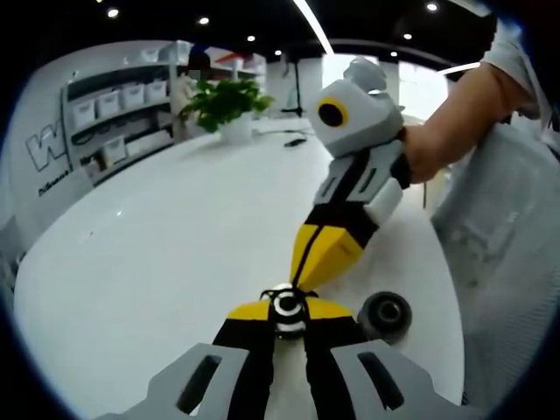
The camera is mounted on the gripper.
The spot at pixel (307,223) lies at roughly 5.9 in from the camera.
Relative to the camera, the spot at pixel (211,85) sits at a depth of 23.3 in.
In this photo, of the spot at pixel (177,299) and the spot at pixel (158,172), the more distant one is the spot at pixel (158,172).
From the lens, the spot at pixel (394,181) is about 4.3 in away.
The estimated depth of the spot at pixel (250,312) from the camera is 3.5 in.
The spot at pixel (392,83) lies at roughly 129.2 in from the camera.
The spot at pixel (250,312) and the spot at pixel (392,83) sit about 215.2 in from each other.
